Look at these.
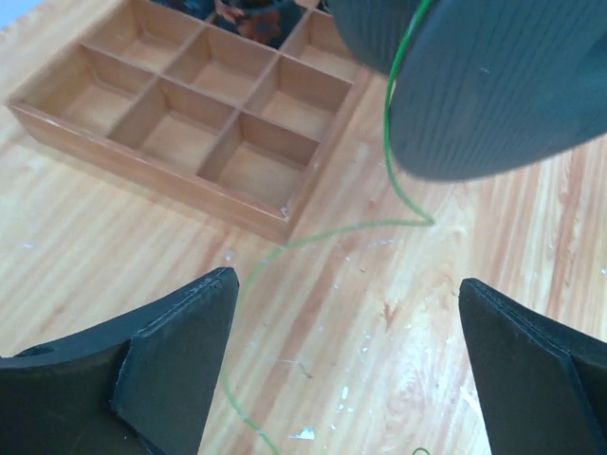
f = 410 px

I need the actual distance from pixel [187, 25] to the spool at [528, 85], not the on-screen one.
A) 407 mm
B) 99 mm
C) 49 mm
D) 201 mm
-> A
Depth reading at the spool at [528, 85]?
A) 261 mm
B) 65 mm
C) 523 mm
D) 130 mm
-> D
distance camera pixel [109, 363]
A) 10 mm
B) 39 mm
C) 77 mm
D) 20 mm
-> C
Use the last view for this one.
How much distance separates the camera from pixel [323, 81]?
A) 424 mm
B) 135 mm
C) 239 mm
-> A
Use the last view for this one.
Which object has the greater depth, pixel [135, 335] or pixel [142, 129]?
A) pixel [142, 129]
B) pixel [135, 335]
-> A
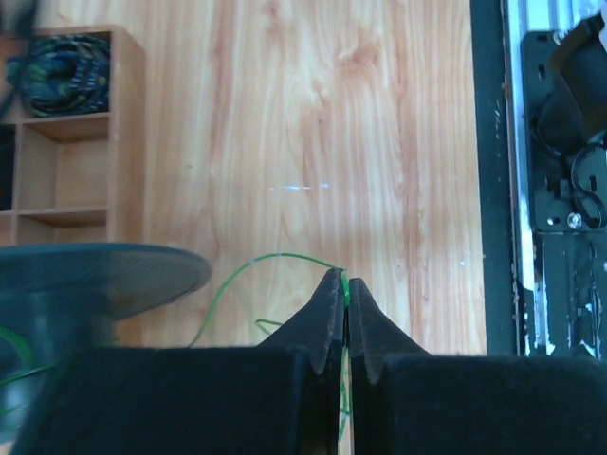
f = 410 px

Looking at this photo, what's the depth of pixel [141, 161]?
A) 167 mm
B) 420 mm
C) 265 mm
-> B
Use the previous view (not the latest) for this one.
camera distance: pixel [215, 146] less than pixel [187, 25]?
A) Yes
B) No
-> A
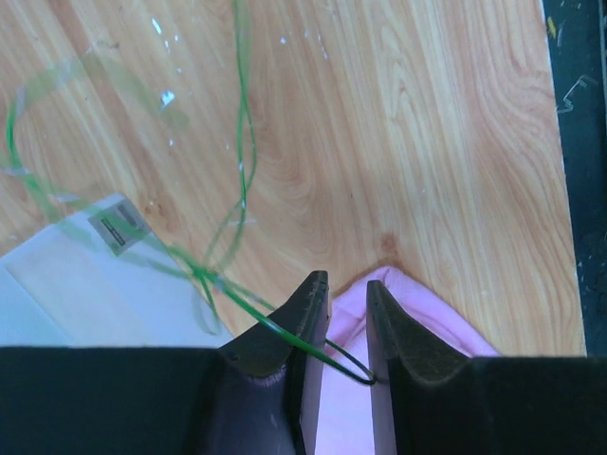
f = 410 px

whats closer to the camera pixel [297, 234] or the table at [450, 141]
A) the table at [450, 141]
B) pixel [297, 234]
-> A
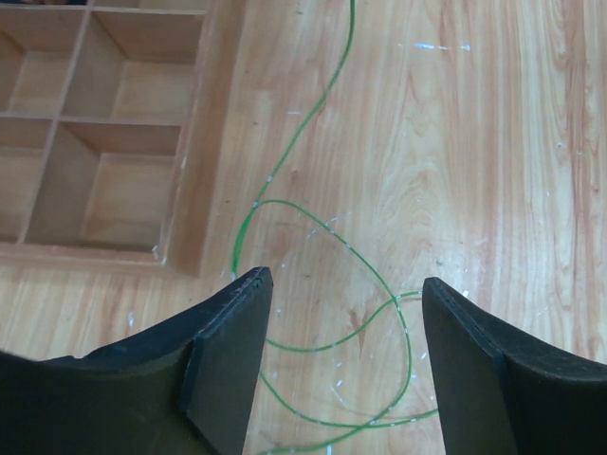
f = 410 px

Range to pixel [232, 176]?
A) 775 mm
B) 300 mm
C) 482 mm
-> B
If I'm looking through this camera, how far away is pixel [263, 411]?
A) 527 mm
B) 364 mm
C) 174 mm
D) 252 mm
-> D
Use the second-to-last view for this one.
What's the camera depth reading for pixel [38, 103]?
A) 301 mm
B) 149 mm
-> A
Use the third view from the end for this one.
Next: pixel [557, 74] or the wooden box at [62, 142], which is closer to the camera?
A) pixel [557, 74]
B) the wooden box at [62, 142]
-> A
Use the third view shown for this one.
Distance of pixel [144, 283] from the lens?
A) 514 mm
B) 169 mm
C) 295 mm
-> C
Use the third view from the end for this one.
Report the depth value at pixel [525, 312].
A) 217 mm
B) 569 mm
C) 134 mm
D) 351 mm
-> D
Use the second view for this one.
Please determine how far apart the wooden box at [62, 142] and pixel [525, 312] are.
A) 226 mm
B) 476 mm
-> B
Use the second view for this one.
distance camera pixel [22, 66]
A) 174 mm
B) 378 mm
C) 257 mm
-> B
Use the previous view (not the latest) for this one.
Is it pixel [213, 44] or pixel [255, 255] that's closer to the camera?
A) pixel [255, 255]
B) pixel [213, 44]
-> B
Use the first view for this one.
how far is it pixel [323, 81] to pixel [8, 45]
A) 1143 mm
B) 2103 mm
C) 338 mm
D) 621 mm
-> C
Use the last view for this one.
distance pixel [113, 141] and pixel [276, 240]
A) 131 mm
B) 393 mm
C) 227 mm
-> A
